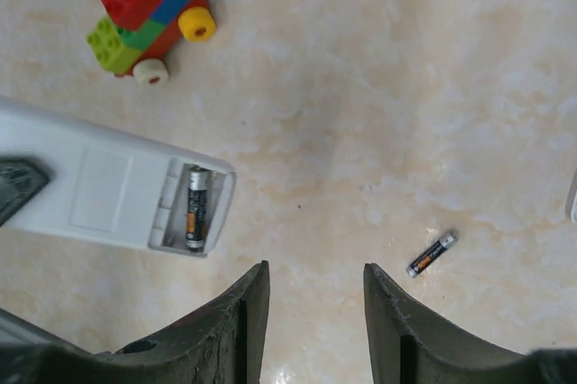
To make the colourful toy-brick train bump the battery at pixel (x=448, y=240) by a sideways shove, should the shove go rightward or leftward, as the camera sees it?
rightward
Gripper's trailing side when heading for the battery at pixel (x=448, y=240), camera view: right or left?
left
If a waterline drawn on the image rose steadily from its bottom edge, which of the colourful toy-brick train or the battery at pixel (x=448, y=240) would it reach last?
the colourful toy-brick train
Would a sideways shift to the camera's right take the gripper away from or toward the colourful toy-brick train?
away from
